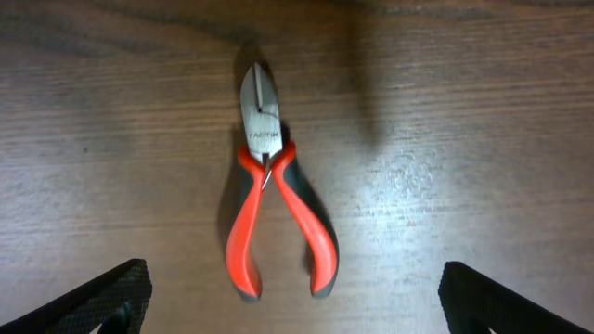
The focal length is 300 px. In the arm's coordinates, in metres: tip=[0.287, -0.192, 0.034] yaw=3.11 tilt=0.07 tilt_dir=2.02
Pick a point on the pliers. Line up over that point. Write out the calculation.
Pliers: pixel (264, 158)
Going straight down, the gripper lands at: (291, 220)
Gap right in the picture ≈ -0.010 m
Gap up in the picture ≈ 0.027 m
Picture right, in the arm's axes = (cos(yaw), sin(yaw)) = (cos(3.11), sin(3.11)) = (-1.000, 0.032)
Picture up, in the arm's axes = (-sin(yaw), cos(yaw)) = (-0.032, -1.000)
Move = gap right × picture right + gap up × picture up = -0.010 × (-1.000, 0.032) + 0.027 × (-0.032, -1.000) = (0.009, -0.027) m
Target = tip + move = (0.287, -0.192) + (0.009, -0.027) = (0.296, -0.219) m
Length of the move = √(0.009² + (-0.027)²) = 0.028 m
Already lined up (within 0.02 m)? 0.028 ≥ 0.02, so no
